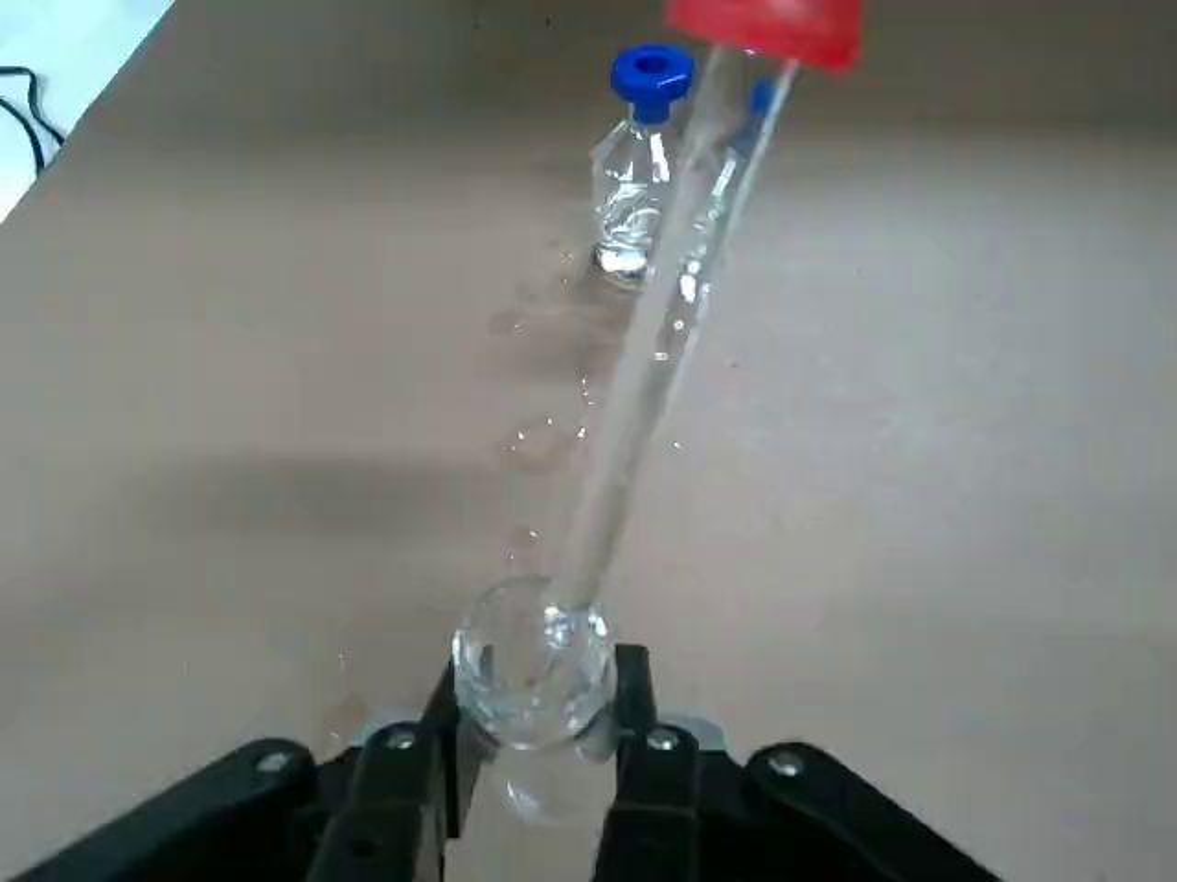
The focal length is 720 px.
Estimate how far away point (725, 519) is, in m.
0.31
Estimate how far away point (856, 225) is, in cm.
40.9
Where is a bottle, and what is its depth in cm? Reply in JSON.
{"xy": [635, 157], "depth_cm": 33.7}
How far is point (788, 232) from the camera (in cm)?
40.8
